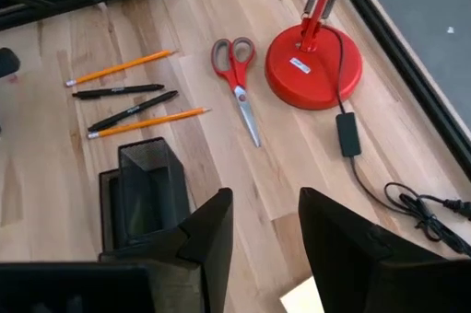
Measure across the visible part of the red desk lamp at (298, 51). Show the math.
Actual span ≈ 13.6 cm
Edges: (266, 61), (349, 37)
Span in pixels = √((349 - 266)² + (61 - 37)²) = 86 px
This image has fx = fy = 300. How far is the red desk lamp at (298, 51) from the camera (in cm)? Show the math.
Depth = focal length · actual span / span in pixels = 300 · 13.6 / 86 = 47.4 cm
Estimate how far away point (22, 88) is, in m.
0.48
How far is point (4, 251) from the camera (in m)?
0.39
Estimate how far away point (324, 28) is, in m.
0.47
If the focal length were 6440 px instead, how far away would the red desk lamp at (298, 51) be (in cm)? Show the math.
Depth = focal length · actual span / span in pixels = 6440 · 13.6 / 86 = 1018.4 cm
